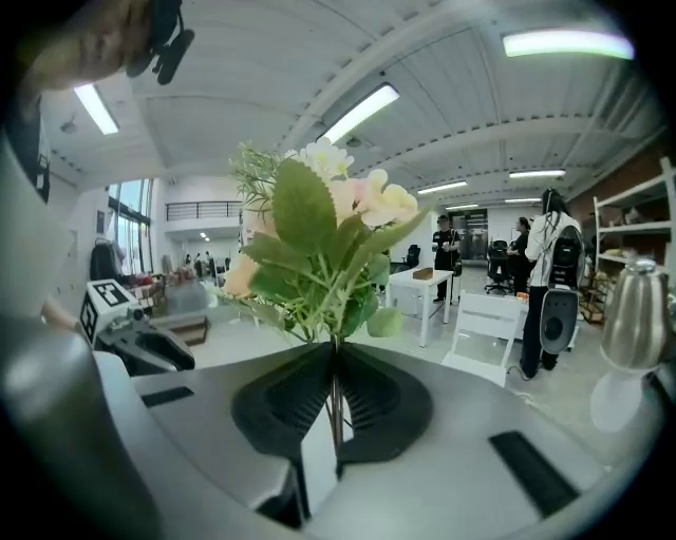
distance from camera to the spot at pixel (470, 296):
0.78m
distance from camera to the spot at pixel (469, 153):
2.13m
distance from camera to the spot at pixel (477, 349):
1.31m
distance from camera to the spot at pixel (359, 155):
2.70m
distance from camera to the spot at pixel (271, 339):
2.03m
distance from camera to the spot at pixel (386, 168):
2.93m
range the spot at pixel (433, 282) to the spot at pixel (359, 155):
2.66m
